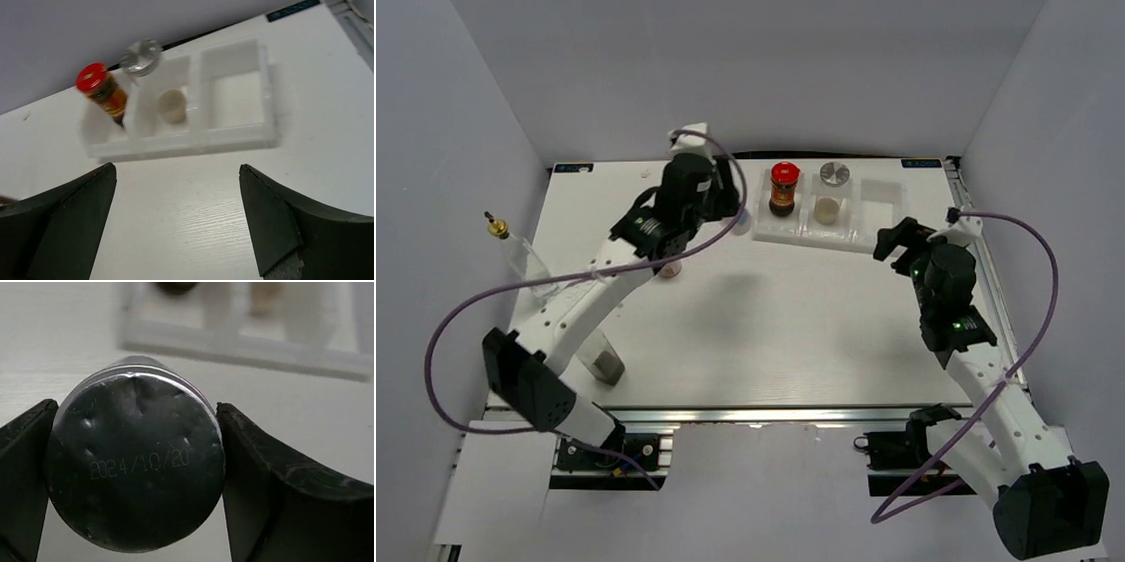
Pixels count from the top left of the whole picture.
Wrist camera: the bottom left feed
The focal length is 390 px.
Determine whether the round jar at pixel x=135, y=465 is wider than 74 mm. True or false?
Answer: False.
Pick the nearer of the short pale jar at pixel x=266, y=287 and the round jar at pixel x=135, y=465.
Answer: The round jar.
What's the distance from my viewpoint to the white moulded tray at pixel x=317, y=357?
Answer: The depth is 491 mm.
